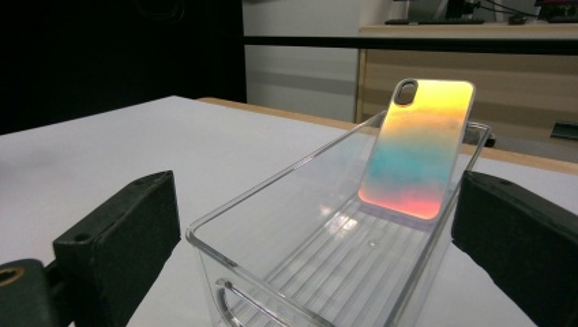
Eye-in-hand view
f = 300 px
How far back from the lens is the point at (278,14)? No need to be exact. Write numbers in words.
Answer:
one hundred fifty-five centimetres
Which one is more distant from the lens: the point at (366,254) or the point at (510,79)?
Answer:
the point at (510,79)
Which of the point at (207,36) and the point at (381,215) is at the front, depth-wise?
Answer:
the point at (381,215)
Check whether the distance from the camera to the point at (355,51) is below 200 centimetres.
Answer:
yes
Give me the depth of the point at (266,134). No need to be exact. Write numbers in words.
Answer:
forty-seven centimetres
How much distance lies between the point at (381,215) and the point at (278,14), point to point? No need to be exact. Write numbers in words.
Answer:
one hundred fifty-three centimetres
